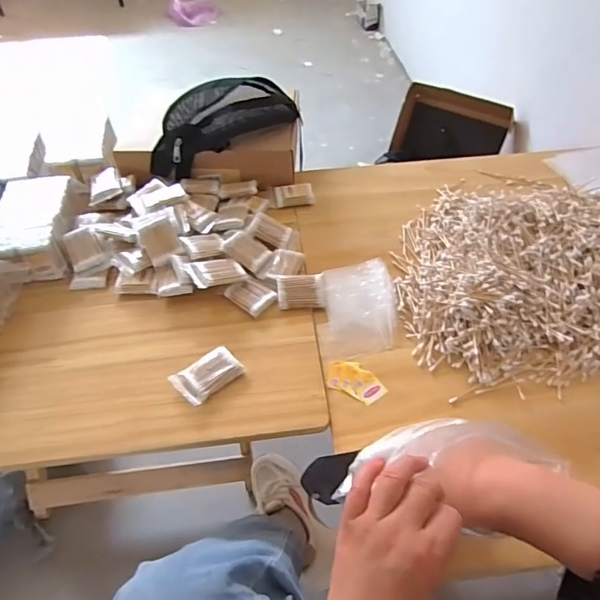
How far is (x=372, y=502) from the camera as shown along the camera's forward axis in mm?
327

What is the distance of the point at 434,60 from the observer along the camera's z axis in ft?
6.964

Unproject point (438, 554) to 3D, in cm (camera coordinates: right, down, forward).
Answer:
(9.0, 16.7, 29.8)

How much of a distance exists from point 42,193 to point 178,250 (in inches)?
12.05

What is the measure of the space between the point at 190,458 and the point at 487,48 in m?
1.785

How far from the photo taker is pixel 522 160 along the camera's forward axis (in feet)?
3.234

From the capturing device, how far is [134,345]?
70.5cm

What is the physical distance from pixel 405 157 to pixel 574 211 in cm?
96.4

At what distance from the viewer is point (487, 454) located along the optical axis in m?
0.394

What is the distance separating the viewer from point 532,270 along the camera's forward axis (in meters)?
0.721

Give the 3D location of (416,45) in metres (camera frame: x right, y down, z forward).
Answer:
(0.591, -1.294, 2.308)

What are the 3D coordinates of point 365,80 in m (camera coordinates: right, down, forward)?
(0.345, -1.159, 2.403)

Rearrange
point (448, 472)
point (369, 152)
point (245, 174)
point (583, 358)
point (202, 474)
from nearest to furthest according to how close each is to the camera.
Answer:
point (448, 472) < point (583, 358) < point (245, 174) < point (202, 474) < point (369, 152)

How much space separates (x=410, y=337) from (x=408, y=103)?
1195 mm

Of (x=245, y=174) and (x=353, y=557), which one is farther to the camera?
(x=245, y=174)

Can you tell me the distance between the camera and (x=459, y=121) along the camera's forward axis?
153.5 centimetres

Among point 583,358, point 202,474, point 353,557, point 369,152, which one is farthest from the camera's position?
point 369,152

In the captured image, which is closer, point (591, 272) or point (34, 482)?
point (591, 272)

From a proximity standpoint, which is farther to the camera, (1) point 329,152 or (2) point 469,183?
(1) point 329,152

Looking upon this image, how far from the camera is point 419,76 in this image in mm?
2266

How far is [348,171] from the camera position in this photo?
1010mm

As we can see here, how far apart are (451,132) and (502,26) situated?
0.481m

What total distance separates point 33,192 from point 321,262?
55.0 centimetres
